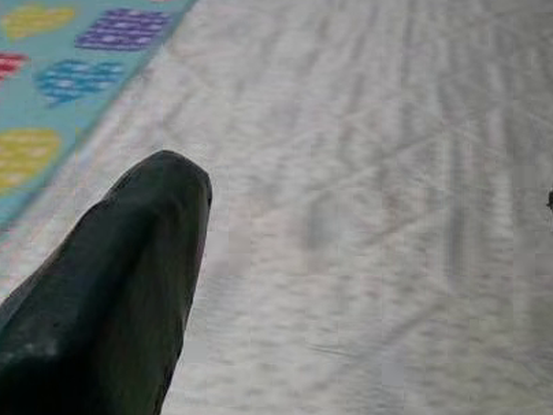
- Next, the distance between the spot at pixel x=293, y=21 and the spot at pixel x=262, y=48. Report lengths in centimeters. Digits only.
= 9.6
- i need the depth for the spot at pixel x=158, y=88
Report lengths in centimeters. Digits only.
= 76.6
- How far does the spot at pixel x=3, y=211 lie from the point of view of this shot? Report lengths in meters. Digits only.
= 0.613
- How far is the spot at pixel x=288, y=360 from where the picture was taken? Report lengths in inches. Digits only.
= 17.9
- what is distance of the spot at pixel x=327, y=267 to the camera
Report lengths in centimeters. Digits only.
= 51.7
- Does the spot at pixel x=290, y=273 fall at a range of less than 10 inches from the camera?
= no
